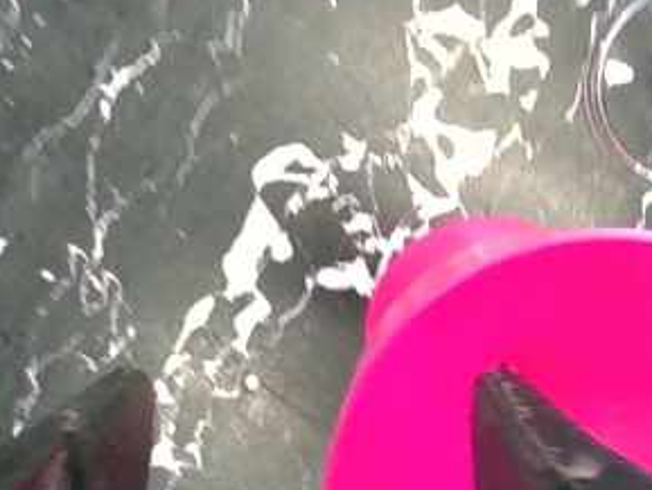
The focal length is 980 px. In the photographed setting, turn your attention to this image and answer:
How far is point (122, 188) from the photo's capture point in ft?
1.006

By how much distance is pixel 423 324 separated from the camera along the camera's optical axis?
14.2cm

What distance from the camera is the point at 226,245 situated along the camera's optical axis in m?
0.306

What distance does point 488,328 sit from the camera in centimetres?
14.5

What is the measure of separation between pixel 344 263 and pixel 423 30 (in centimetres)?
7.5

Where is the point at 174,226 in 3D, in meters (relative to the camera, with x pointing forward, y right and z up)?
(0.307, -0.047, 0.005)

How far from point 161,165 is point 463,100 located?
95 mm

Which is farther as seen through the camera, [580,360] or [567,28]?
[567,28]

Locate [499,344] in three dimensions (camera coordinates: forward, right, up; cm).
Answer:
(14.7, 2.6, -1.5)

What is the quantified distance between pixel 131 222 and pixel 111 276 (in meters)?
0.018

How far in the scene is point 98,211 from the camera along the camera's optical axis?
30.7 cm

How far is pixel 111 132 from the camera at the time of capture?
30.5 centimetres

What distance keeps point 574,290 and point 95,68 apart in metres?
0.204

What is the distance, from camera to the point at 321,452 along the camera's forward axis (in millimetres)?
309

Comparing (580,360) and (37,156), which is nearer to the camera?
(580,360)

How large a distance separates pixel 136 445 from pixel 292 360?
0.166 metres

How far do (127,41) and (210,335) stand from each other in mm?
94

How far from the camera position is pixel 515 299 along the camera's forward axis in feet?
0.469

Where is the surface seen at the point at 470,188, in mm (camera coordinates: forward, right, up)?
(301, 45, 17)

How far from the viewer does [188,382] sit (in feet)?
1.016
